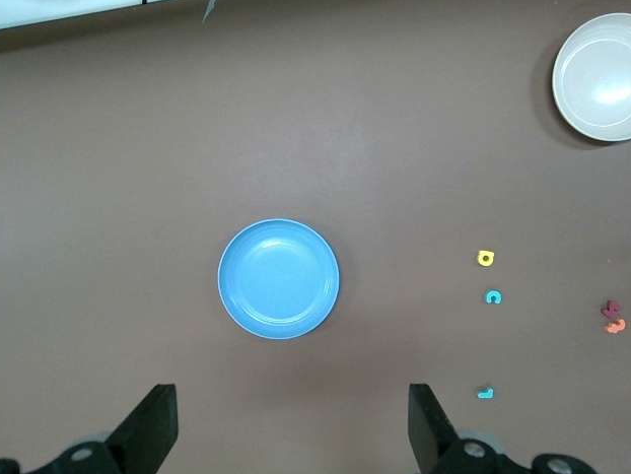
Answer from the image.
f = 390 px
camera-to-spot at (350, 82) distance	64.7 centimetres
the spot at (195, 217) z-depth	66.2 centimetres
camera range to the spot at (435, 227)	65.4 centimetres
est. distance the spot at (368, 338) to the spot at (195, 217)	35.6 centimetres
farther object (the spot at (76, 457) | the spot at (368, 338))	the spot at (368, 338)
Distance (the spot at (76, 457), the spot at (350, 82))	64.0 centimetres
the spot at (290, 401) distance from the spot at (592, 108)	69.8 centimetres
